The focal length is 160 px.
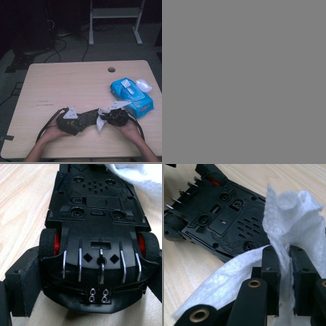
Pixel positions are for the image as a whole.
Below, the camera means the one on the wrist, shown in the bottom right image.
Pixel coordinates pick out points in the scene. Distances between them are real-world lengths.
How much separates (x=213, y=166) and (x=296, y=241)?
12.4 cm

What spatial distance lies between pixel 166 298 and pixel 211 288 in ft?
0.244

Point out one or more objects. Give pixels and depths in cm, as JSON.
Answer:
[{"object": "crumpled white wipe", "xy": [294, 218], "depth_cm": 9.4}]

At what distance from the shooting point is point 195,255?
165mm

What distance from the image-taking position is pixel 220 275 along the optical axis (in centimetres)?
9.5

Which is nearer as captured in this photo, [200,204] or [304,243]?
[304,243]

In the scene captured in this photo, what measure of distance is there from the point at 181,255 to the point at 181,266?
0.013m

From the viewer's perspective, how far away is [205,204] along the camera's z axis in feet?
0.480

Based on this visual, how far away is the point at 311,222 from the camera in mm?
94

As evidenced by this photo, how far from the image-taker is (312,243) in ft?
0.314

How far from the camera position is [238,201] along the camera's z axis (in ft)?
0.470

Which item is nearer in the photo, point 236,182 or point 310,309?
point 310,309

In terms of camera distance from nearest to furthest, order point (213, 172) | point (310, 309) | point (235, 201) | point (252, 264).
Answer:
1. point (310, 309)
2. point (252, 264)
3. point (235, 201)
4. point (213, 172)

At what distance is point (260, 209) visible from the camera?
13.7cm

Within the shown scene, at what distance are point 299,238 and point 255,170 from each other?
0.550 ft

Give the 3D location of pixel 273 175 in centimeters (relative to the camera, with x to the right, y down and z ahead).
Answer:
(3.9, -9.5, 21.5)

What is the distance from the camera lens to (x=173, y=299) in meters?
0.144

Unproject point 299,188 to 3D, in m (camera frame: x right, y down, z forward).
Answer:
(0.067, -0.069, 0.190)
